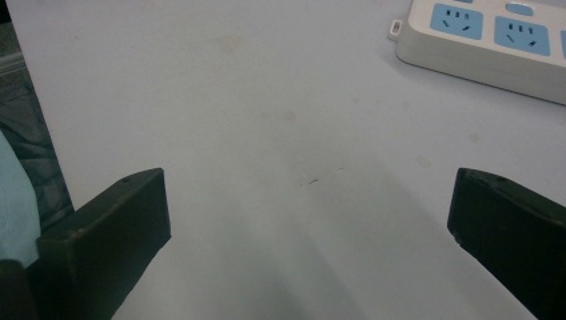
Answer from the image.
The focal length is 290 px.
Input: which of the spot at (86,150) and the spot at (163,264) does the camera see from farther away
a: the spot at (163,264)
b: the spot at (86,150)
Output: b: the spot at (86,150)
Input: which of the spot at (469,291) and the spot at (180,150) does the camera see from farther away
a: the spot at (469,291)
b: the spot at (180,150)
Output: b: the spot at (180,150)
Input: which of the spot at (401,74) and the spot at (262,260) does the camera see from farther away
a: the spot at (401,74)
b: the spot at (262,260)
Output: a: the spot at (401,74)
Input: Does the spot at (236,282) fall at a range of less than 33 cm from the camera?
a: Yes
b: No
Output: a: Yes
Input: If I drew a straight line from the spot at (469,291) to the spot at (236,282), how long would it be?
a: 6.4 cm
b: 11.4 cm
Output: b: 11.4 cm
